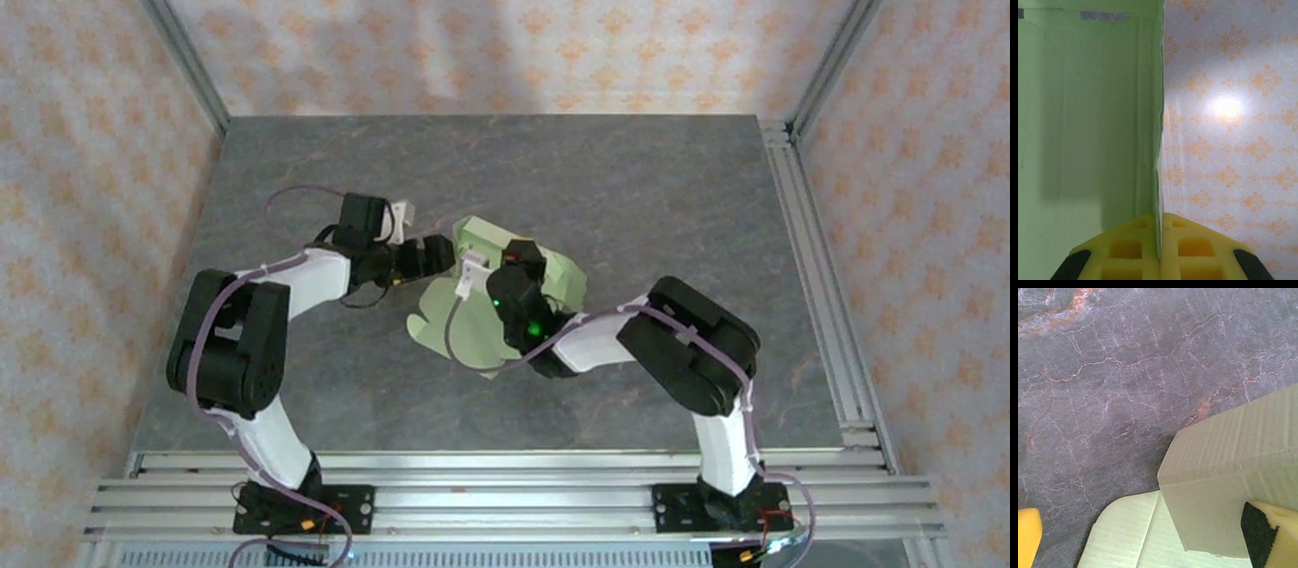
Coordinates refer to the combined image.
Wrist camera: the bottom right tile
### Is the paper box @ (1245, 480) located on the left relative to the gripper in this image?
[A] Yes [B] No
B

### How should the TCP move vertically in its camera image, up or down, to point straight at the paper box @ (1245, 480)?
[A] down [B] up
B

